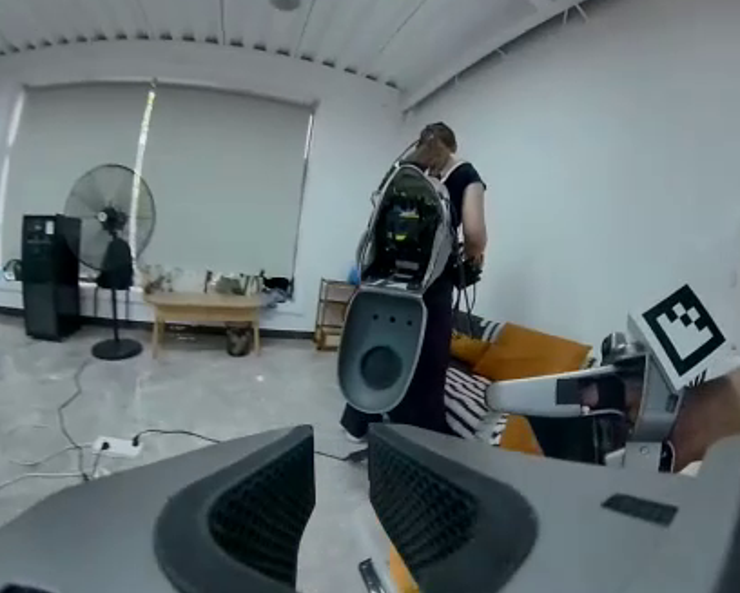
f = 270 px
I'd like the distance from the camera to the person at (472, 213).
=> 100.1 centimetres
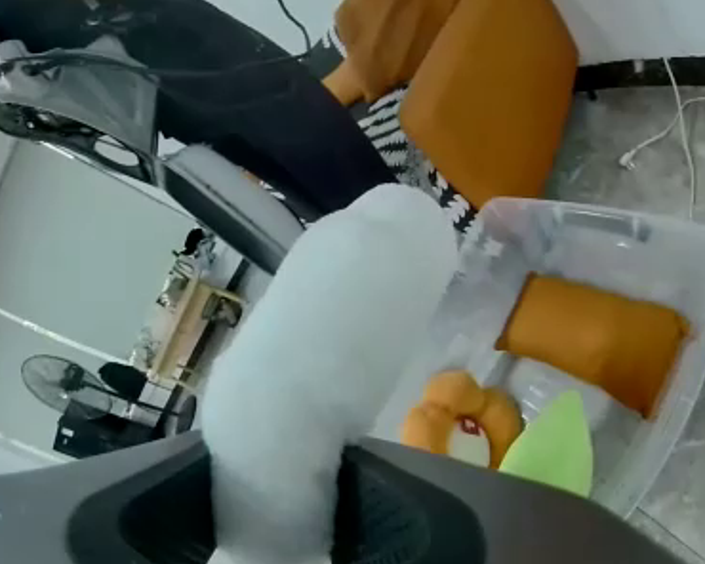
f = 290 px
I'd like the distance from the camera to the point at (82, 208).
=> 183.2 centimetres
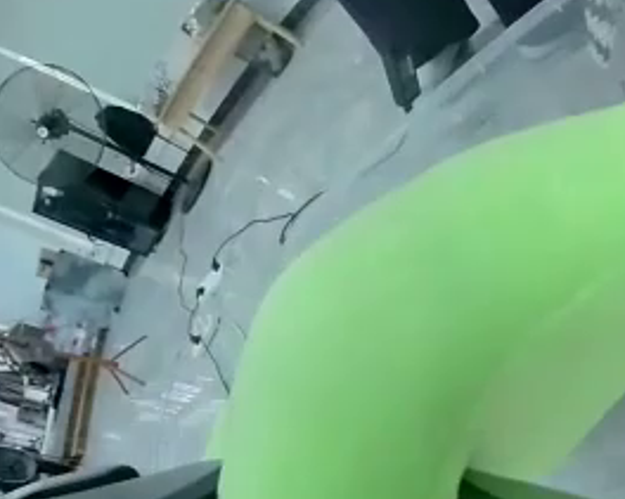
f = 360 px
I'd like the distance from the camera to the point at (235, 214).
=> 164.1 centimetres
